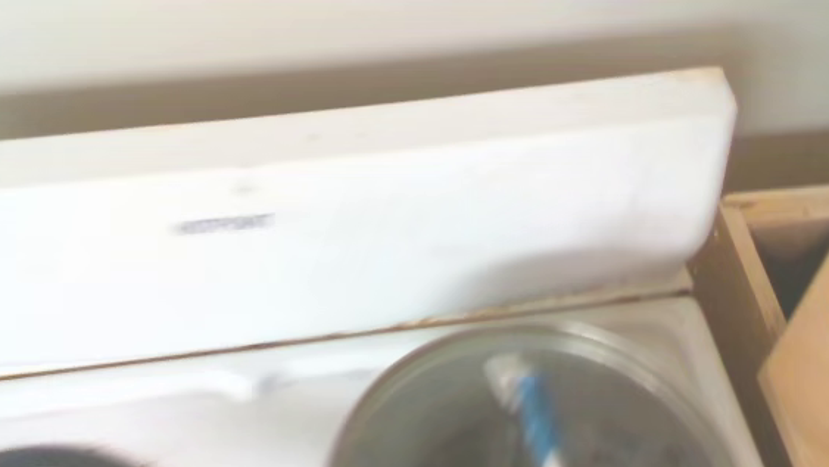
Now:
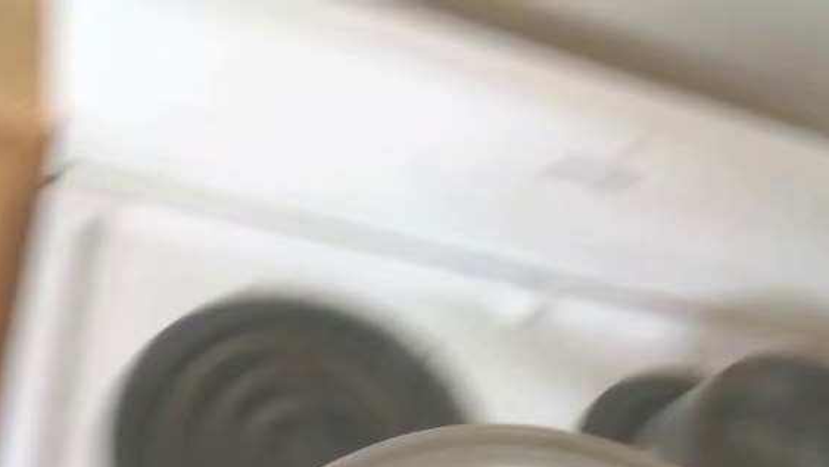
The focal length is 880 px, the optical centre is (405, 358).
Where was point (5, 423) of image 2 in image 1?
out of view
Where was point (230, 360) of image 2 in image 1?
out of view
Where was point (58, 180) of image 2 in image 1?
out of view
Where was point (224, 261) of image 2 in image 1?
out of view
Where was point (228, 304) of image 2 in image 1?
out of view
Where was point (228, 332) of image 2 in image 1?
out of view
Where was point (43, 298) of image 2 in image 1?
out of view
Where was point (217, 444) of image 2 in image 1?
out of view
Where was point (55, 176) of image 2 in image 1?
out of view
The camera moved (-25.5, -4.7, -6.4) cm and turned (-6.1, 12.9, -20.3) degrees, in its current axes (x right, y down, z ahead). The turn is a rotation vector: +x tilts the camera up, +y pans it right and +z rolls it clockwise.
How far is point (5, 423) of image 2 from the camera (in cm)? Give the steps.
In image 1: out of view, so can't triangulate
Depth by eye: about 36.8 cm
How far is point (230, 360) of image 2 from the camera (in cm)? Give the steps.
In image 1: out of view, so can't triangulate
Depth by eye: about 41.7 cm
